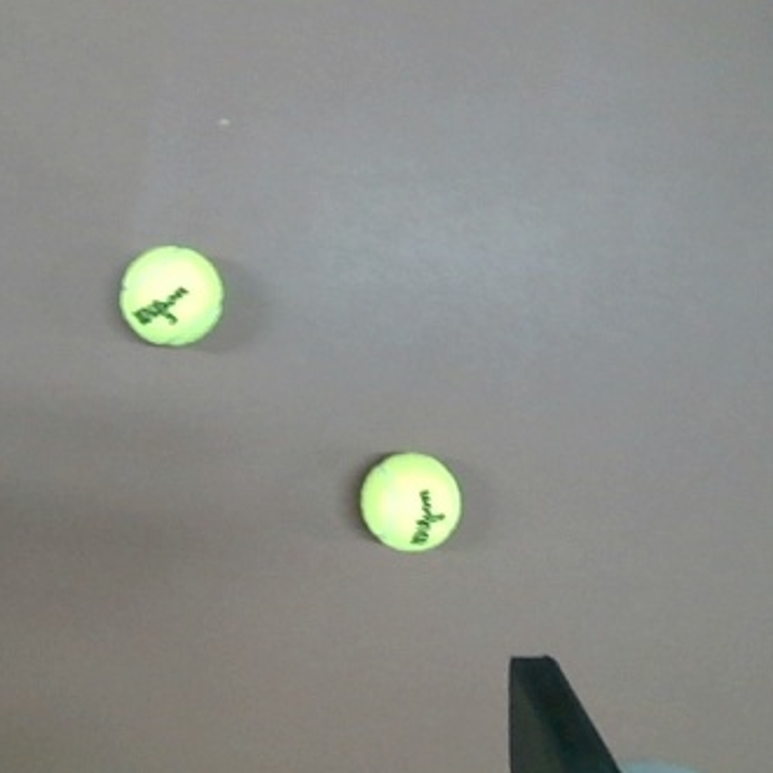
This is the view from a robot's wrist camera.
To drag the yellow-green tennis ball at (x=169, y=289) toward the centre of the photo, which way should it be pulled, left or right?
[A] right
[B] left

A

To push the yellow-green tennis ball off the nearer of the photo's left and right edges, which side of it do I poke, left or right?
[A] left
[B] right

B

